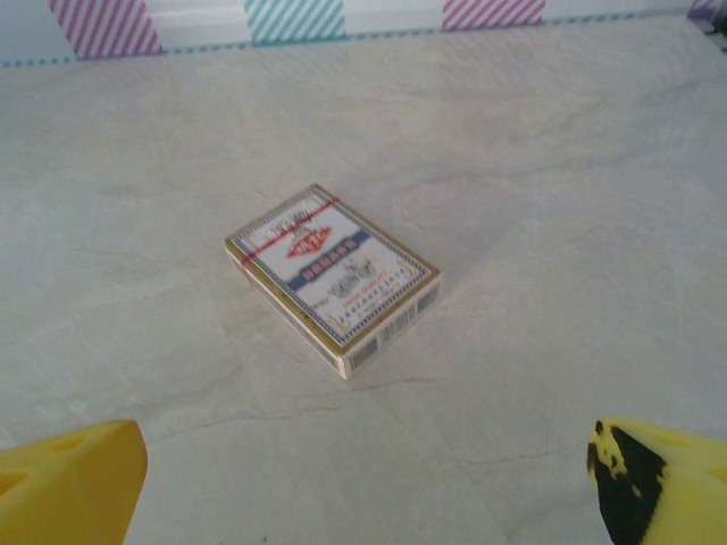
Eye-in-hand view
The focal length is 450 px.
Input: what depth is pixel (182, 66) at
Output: 37.7 cm
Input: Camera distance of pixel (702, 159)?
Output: 25.2 cm
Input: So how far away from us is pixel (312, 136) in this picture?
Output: 29.5 cm
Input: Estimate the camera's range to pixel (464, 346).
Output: 19.0 cm
